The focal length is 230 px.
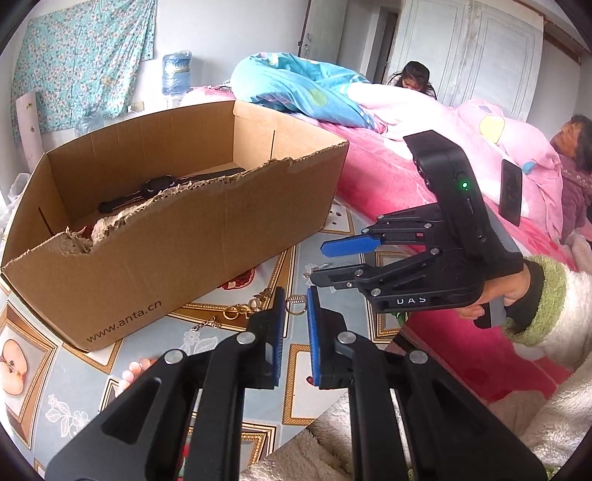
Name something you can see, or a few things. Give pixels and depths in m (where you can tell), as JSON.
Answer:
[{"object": "counter", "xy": [81, 386]}, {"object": "ring", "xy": [295, 300]}, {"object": "cardboard box", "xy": [173, 238], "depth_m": 0.132}]

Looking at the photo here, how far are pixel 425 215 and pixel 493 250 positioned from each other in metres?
0.092

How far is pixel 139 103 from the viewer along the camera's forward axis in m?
1.407

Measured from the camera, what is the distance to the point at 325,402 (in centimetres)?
14.2

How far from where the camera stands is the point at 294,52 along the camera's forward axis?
195.1 centimetres

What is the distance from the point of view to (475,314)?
0.552 feet

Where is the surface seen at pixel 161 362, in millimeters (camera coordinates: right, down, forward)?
(-46, 42, 61)

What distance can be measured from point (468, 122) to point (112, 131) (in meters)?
0.850

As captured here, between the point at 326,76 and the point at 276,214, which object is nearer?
the point at 276,214

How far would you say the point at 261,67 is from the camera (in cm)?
46.0

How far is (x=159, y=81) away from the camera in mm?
1398

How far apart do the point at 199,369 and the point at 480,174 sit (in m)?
0.614

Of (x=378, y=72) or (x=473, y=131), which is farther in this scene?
(x=378, y=72)

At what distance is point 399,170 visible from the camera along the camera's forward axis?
0.379 m

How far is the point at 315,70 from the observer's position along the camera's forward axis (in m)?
0.676

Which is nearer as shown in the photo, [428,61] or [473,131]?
[473,131]

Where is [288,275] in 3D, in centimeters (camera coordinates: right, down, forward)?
(-0.7, 3.4, 22.9)

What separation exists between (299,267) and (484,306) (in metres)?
0.194
